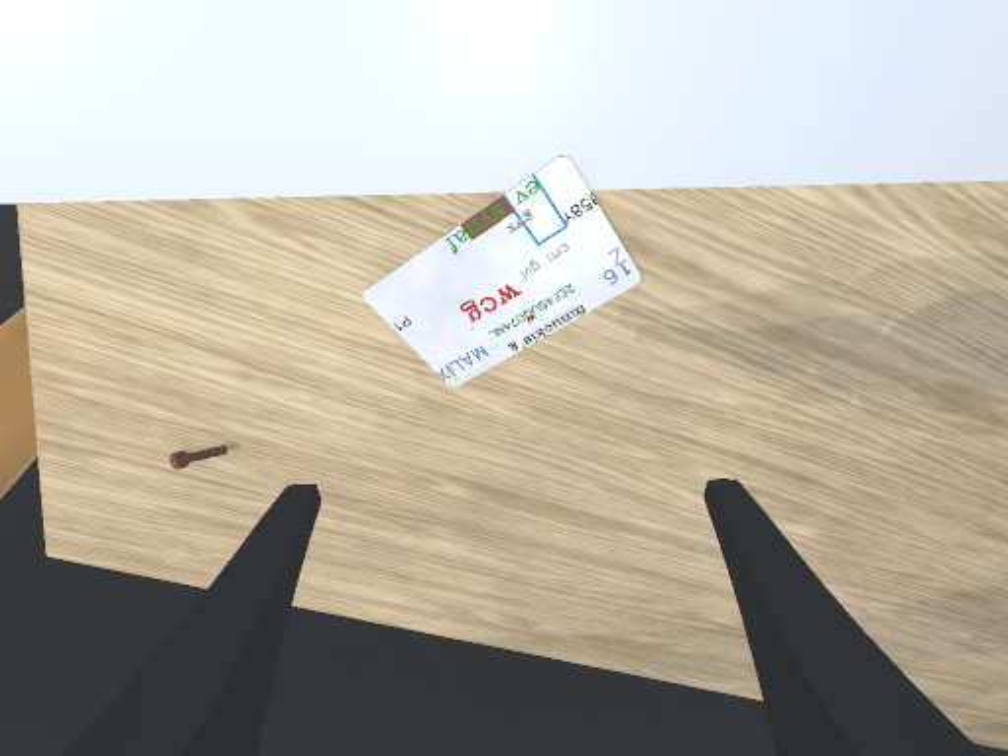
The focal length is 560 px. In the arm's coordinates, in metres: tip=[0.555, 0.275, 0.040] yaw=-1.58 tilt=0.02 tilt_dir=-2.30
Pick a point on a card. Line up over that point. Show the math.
Card: at (506, 276)
Where the gripper would land: (504, 292)
Gap right in the image ≈ 0.001 m
Gap up in the image ≈ 0.006 m
Image right, in the arm's axes = (cos(yaw), sin(yaw)) = (cos(-1.58), sin(-1.58)) = (-0.009, -1.000)
Image up, in the arm's axes = (-sin(yaw), cos(yaw)) = (1.000, -0.009)
Move = gap right × image right + gap up × image up = 0.001 × (-0.009, -1.000) + 0.006 × (1.000, -0.009) = (0.006, -0.001) m
Target = tip + move = (0.555, 0.275) + (0.006, -0.001) = (0.561, 0.274) m
Distance to move = √(0.006² + (-0.001)²) = 0.006 m
Lined up before moving (within 0.02 m)? 0.006 < 0.02, so yes
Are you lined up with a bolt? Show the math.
Bolt: at (186, 459)
Where the gripper would land: (504, 292)
Gap right in the image ≈ -0.140 m
Gap up in the image ≈ -0.078 m
Image right, in the arm's axes = (cos(yaw), sin(yaw)) = (cos(-1.58), sin(-1.58)) = (-0.009, -1.000)
Image up, in the arm's axes = (-sin(yaw), cos(yaw)) = (1.000, -0.009)
Move = gap right × image right + gap up × image up = -0.140 × (-0.009, -1.000) + (-0.078) × (1.000, -0.009) = (-0.077, 0.141) m
Target = tip + move = (0.555, 0.275) + (-0.077, 0.141) = (0.478, 0.416) m
Distance to move = √((-0.077)² + 0.141²) = 0.161 m
Lined up (within 0.02 m)? 0.161 ≥ 0.02, so no
